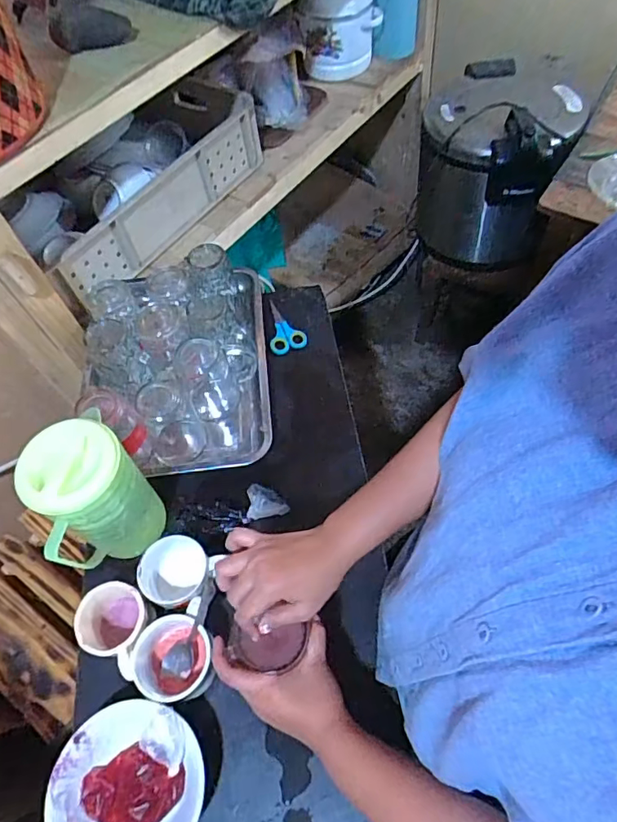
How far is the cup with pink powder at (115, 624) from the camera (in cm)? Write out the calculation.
Endpoints: (125, 582), (125, 679)
Real span ≈ 11.4 cm
Apparent span = 679 - 582 = 97 px
Focal length ≈ 520 px
Depth = focal length * real span / apparent span = 520 * 11.4 / 97 = 61.1 cm
